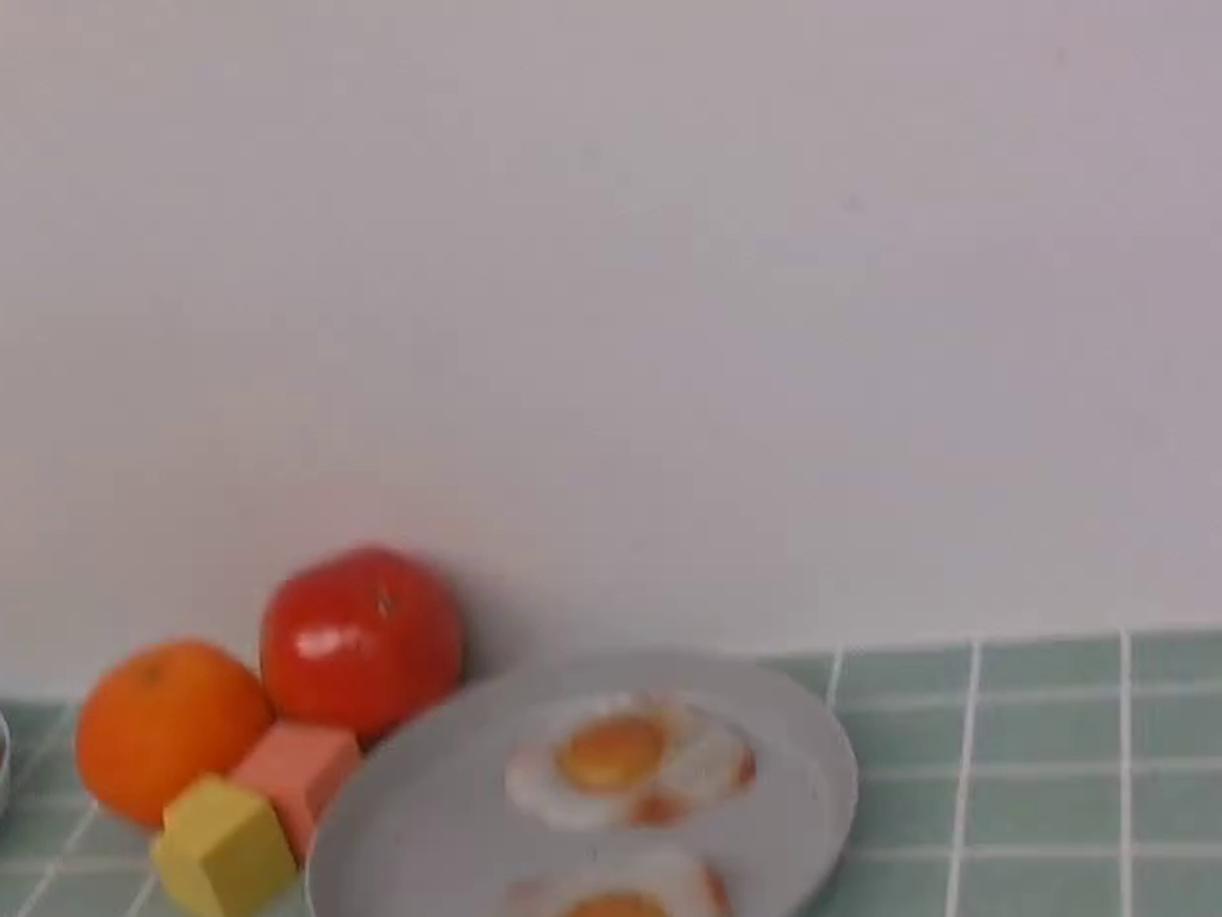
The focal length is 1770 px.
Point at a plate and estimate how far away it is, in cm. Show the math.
Pixel: (431, 841)
Edges: (318, 839), (845, 839)
Size in pixels = 845 - 318 = 527 px
Physical size ≈ 18.0 cm
Distance from the camera = focal length * physical size / size in pixels = 1770 * 18.0 / 527 = 60.5 cm
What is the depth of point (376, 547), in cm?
69.2
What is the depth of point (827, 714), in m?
0.606
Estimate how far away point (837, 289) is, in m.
0.573
